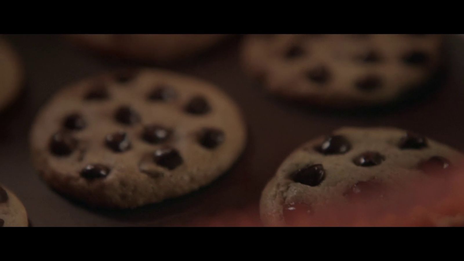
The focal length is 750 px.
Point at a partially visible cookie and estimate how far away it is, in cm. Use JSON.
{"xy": [136, 137], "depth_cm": 22.4}
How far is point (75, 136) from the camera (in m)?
0.23
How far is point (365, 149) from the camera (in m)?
0.21
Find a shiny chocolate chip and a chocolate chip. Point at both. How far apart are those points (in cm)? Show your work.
Shiny chocolate chip: at (309, 175), depth ~ 19.7 cm
Chocolate chip: at (365, 190), depth ~ 19.0 cm
Gap in the image plane ~ 1.4 cm
Depth gap = 19.7 - 19.0 = 0.7 cm
Distance = sqrt(gap in the image plane**2 + depth gap**2) = sqrt(1.4**2 + 0.7**2) = 1.6 cm
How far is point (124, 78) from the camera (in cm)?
24.8
